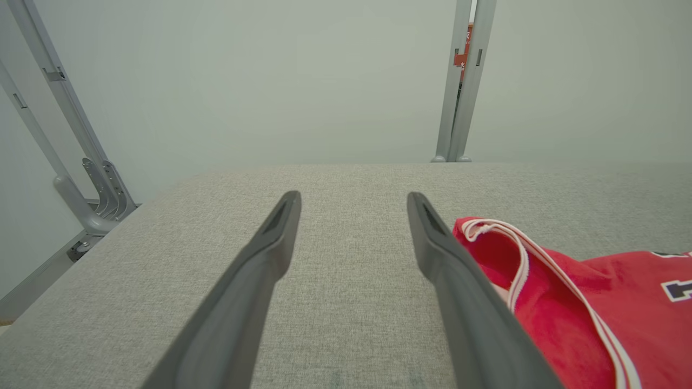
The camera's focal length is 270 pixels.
> Which is nearer to us in this shot, the surface at (x=58, y=309) or the surface at (x=582, y=359)?
the surface at (x=582, y=359)
> Which is farther out, the surface at (x=340, y=93) or the surface at (x=148, y=297)?
The surface at (x=340, y=93) is further away.
> How far does the surface at (x=474, y=40) lie from the point of view of this shot?
The depth is 56.3 cm.
> Tell me the distance between the camera and the surface at (x=583, y=277).
I'd estimate 17.5 cm.
